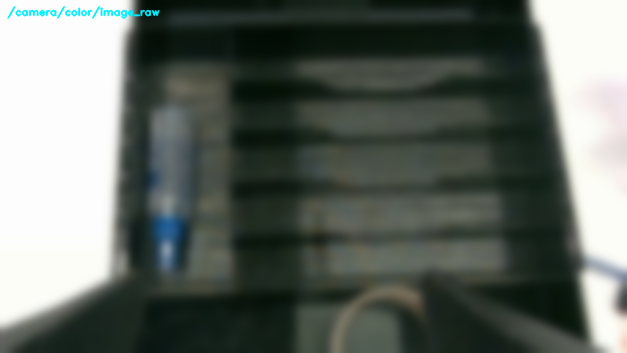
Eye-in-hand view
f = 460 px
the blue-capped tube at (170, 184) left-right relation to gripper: left
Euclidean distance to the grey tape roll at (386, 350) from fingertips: 23 cm
